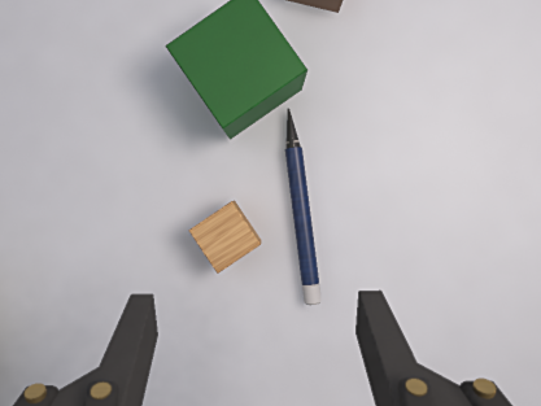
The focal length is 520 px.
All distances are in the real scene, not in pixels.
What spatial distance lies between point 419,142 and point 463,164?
0.092 ft

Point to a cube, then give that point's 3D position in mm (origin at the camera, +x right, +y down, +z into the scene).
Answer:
(226, 236), at (-24, 18, 281)

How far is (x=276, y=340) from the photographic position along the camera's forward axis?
1.017 ft

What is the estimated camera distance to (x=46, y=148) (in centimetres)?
30.8

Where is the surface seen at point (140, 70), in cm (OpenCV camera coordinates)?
(-7.8, -7.9, 30.7)

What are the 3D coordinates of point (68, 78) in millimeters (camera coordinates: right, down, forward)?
(-122, -75, 307)

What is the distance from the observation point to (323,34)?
30.7cm

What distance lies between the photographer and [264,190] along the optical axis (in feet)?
1.012

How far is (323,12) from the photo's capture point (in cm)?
30.7

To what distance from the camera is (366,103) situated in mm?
308

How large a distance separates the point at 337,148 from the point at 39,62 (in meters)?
0.187

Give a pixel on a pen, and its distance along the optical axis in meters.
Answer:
[301, 215], 0.299 meters

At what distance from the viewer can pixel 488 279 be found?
310mm

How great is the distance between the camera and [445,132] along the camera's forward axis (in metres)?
0.308

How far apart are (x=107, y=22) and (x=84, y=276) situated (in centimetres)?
15.3
